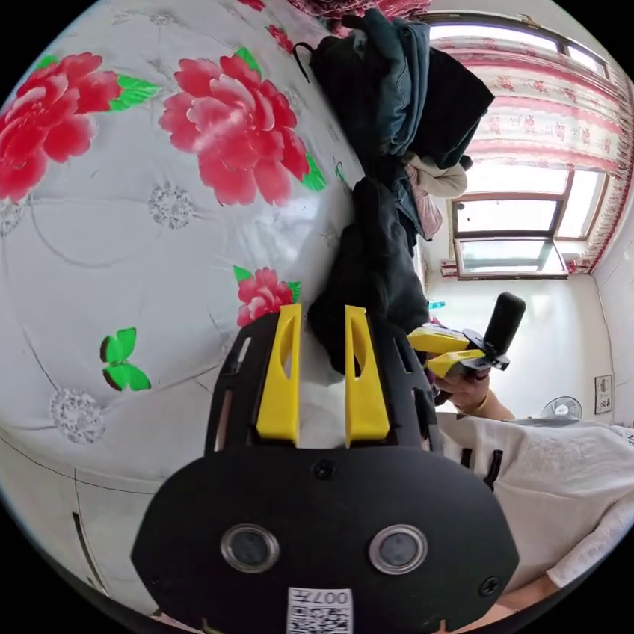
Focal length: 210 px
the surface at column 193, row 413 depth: 136mm
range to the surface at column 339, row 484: 44mm
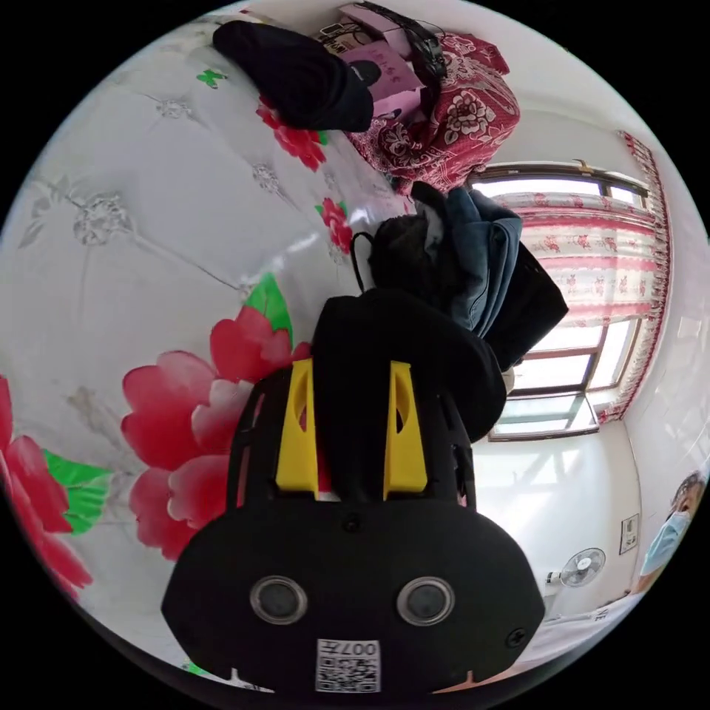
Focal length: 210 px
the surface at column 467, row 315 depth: 327mm
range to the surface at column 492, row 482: 2014mm
